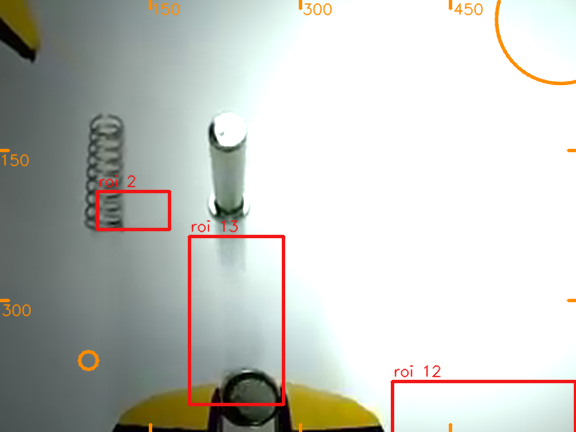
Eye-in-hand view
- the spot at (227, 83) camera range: 19.4 centimetres
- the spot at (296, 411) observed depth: 9.2 centimetres
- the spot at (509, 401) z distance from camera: 15.1 centimetres
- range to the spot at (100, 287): 14.9 centimetres
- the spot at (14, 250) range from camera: 14.8 centimetres
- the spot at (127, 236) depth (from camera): 15.8 centimetres
